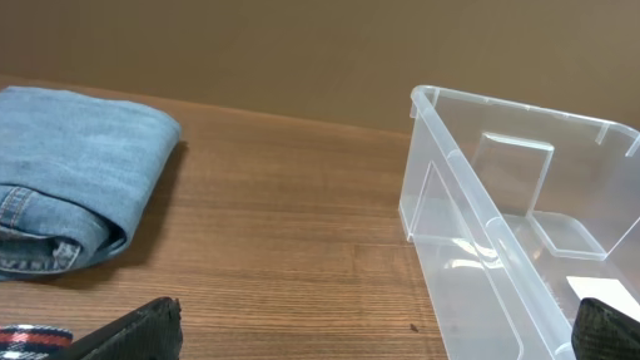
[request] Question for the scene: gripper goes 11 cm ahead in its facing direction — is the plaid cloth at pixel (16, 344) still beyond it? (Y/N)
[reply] N
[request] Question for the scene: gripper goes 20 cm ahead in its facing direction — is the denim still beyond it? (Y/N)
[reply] Y
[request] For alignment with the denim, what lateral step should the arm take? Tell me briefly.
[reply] 25.8 cm left.
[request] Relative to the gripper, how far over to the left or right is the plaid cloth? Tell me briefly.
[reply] Roughly 17.3 cm left.
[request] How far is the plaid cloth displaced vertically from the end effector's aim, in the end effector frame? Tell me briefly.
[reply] 8.5 cm down relative to the gripper axis.
